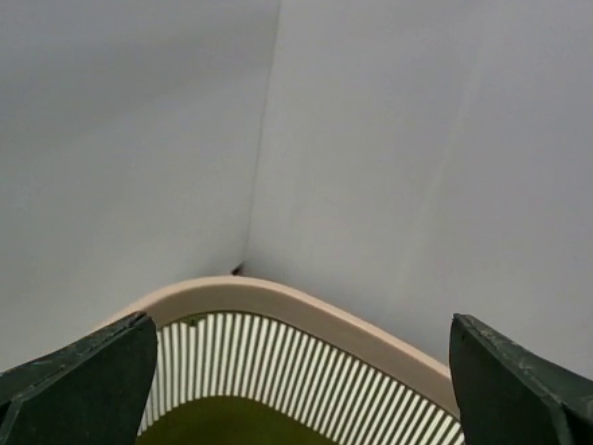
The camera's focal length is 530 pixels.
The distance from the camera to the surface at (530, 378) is 9.0 centimeters.
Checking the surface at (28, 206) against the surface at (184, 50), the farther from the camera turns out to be the surface at (184, 50).
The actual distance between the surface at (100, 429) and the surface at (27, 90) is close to 36.1 centimeters.
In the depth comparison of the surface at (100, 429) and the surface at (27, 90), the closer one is the surface at (100, 429).
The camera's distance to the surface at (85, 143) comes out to 47.3 centimeters.
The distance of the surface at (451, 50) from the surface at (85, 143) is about 38.1 centimeters.
